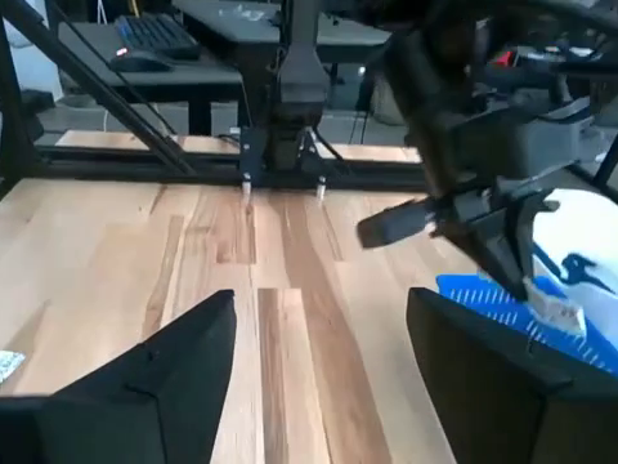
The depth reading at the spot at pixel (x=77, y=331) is 14 inches.
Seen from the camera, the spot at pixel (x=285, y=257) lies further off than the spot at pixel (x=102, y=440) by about 17 inches.
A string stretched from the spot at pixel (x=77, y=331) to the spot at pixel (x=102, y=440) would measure 14 inches.
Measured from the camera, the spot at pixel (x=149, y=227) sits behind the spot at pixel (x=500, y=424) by 16 inches.
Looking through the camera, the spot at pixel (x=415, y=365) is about 14 inches away.
